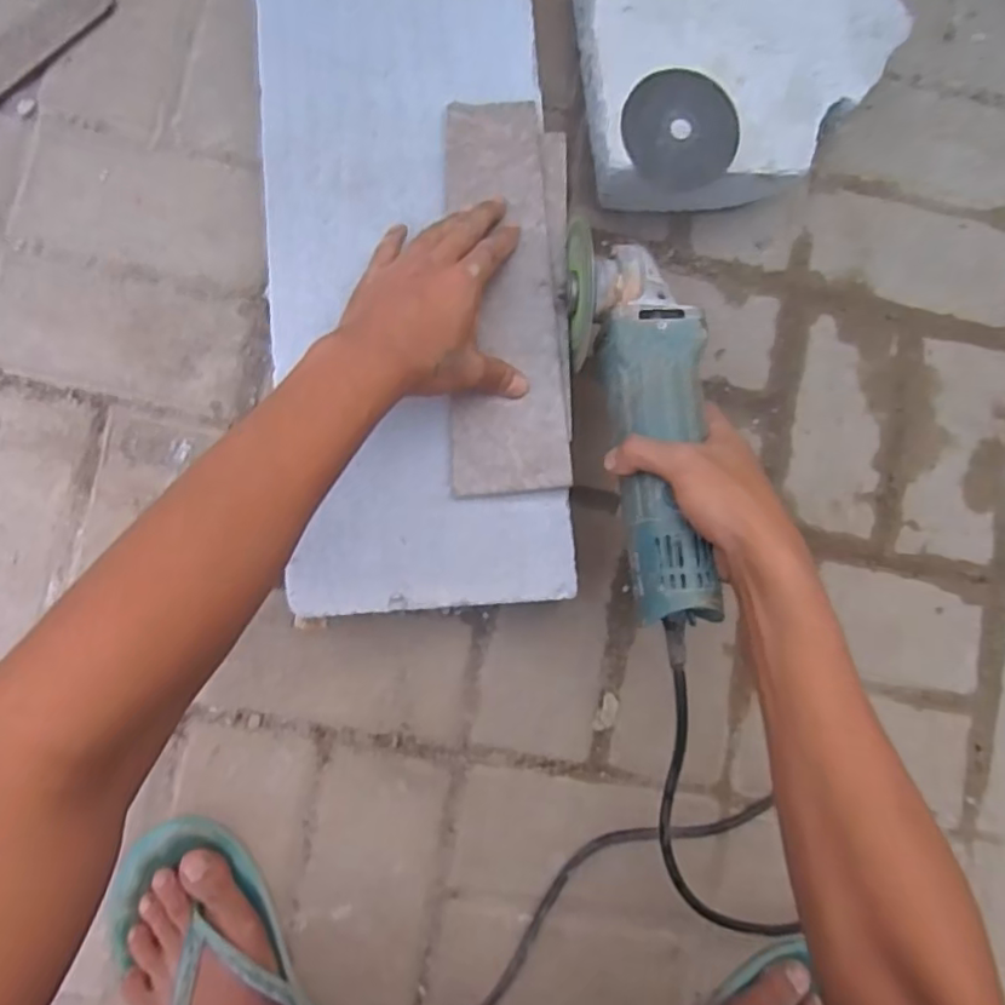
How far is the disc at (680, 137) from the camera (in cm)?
53.0
